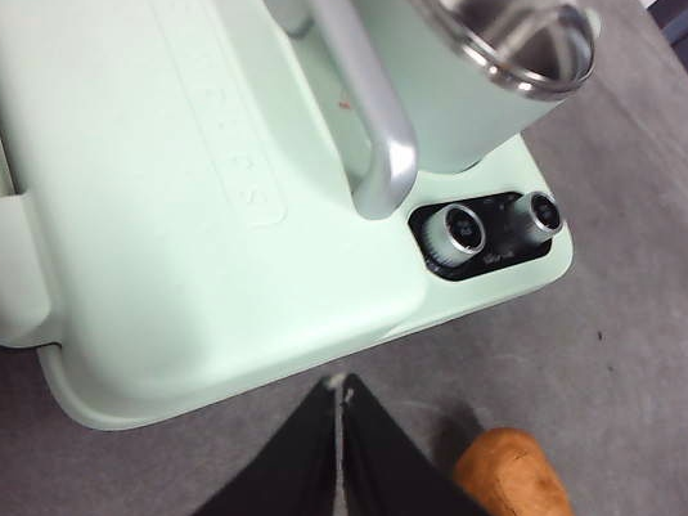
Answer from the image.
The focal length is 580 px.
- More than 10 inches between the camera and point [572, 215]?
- yes
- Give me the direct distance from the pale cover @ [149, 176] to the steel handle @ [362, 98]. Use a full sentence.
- The pale cover @ [149, 176] and the steel handle @ [362, 98] are 3.9 inches apart.
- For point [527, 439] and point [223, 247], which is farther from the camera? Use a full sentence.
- Of the two, point [527, 439] and point [223, 247], the farther is point [527, 439].
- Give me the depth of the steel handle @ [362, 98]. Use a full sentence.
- The steel handle @ [362, 98] sits 10.3 inches from the camera.
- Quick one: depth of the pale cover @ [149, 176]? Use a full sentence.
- From the lens, the pale cover @ [149, 176] is about 9.1 inches away.
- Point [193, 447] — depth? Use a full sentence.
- Measured from the camera, point [193, 447] is 11.1 inches away.
